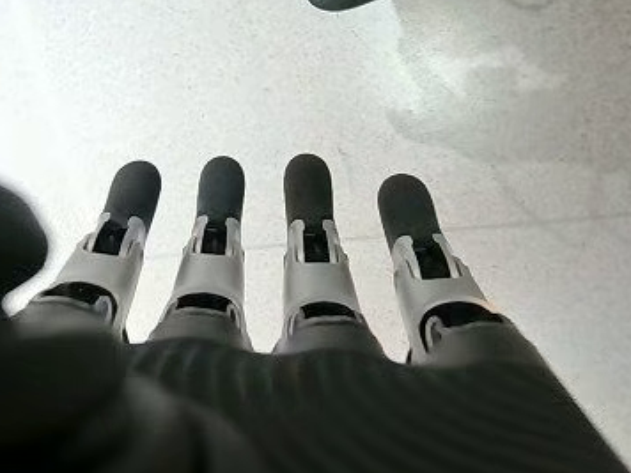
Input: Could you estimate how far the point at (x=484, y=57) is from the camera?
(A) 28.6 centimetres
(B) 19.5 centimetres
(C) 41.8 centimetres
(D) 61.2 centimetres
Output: (C) 41.8 centimetres
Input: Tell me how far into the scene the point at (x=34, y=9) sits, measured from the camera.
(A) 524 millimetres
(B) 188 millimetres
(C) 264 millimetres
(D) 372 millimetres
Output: (A) 524 millimetres
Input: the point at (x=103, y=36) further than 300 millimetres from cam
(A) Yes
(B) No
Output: (A) Yes
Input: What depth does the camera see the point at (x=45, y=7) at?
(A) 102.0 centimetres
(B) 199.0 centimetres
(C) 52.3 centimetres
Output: (C) 52.3 centimetres
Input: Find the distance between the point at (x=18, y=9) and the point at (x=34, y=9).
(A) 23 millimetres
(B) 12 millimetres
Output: (A) 23 millimetres
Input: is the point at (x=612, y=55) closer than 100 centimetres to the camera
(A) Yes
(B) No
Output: (A) Yes
